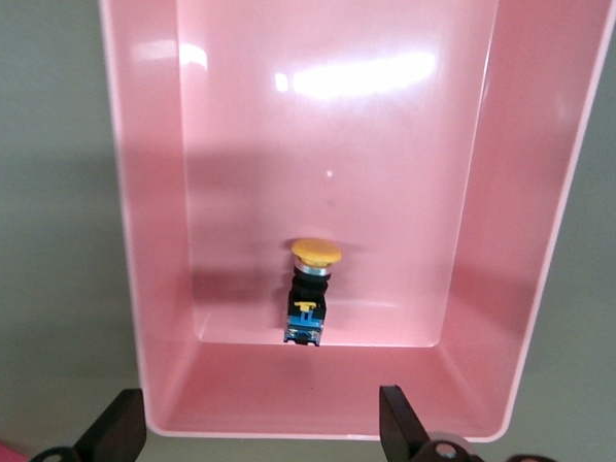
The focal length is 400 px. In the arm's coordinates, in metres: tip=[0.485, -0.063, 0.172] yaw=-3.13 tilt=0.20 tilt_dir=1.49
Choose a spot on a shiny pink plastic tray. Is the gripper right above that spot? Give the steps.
Shiny pink plastic tray: at (404, 131)
Spot straight below the gripper: (276, 256)
Gap right in the picture ≈ 0.096 m
Gap up in the picture ≈ 0.098 m
Picture right, in the arm's axes = (cos(yaw), sin(yaw)) = (cos(-3.13), sin(-3.13)) = (-1.000, -0.012)
Picture up, in the arm's axes = (-sin(yaw), cos(yaw)) = (0.012, -1.000)
Move = gap right × picture right + gap up × picture up = 0.096 × (-1.000, -0.012) + 0.098 × (0.012, -1.000) = (-0.095, -0.099) m
New position = tip + move = (0.485, -0.063) + (-0.095, -0.099) = (0.390, -0.162) m
Distance to move = √((-0.095)² + (-0.099)²) = 0.137 m
Lined up (within 0.02 m)? 0.137 ≥ 0.02, so no
